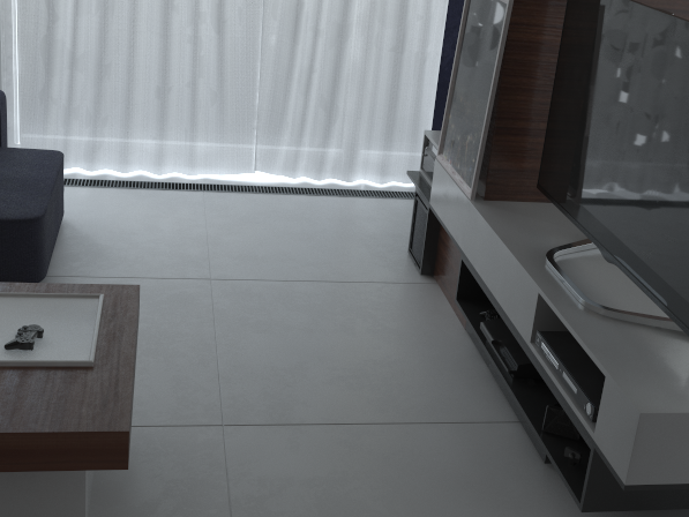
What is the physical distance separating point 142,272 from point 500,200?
140 cm

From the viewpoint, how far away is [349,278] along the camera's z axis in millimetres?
4077

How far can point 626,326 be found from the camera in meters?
2.66

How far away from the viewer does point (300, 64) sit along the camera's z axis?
4987 millimetres

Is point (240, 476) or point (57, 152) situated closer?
point (240, 476)

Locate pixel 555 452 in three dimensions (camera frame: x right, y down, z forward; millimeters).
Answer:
(572, 526, 2758)

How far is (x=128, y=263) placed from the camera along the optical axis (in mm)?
4022

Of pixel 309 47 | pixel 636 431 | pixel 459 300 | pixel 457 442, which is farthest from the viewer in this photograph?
pixel 309 47

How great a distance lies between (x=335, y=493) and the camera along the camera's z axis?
2.73 m

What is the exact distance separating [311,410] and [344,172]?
2273 mm

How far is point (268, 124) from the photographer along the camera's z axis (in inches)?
199

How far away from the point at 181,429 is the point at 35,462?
697 millimetres

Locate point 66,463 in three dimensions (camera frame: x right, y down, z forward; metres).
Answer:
(-0.61, 0.45, 2.30)

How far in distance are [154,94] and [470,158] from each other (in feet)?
6.40

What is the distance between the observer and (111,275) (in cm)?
391

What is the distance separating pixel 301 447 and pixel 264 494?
0.83 feet

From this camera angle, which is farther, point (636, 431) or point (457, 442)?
point (457, 442)

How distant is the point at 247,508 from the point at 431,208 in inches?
68.0

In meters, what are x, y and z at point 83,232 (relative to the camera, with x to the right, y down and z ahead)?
(-1.08, -0.11, 4.28)

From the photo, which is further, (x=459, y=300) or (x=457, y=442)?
(x=459, y=300)

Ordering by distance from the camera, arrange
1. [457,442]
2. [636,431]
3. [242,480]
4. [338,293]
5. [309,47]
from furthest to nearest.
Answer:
[309,47] > [338,293] > [457,442] > [242,480] > [636,431]

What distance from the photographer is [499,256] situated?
3.20 metres

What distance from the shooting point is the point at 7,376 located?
8.10 ft
